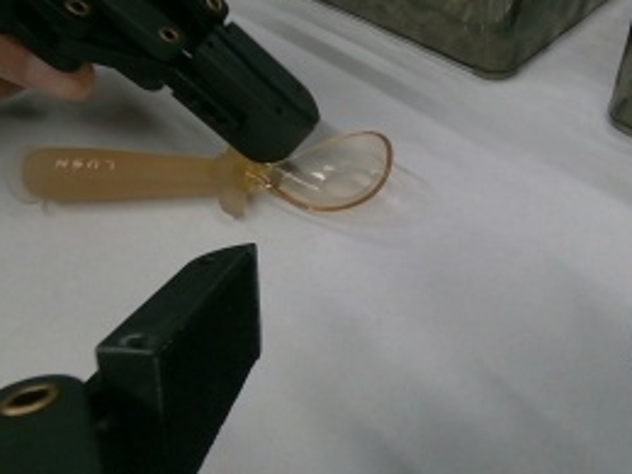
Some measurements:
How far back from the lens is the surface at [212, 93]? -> Close to 16.3 centimetres.
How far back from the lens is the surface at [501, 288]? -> Close to 14.2 centimetres.
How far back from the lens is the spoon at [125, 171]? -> Close to 19.1 centimetres.
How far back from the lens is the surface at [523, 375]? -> Close to 12.6 centimetres.
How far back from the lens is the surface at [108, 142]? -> Close to 22.0 centimetres.
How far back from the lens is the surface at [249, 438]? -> Close to 13.1 centimetres.
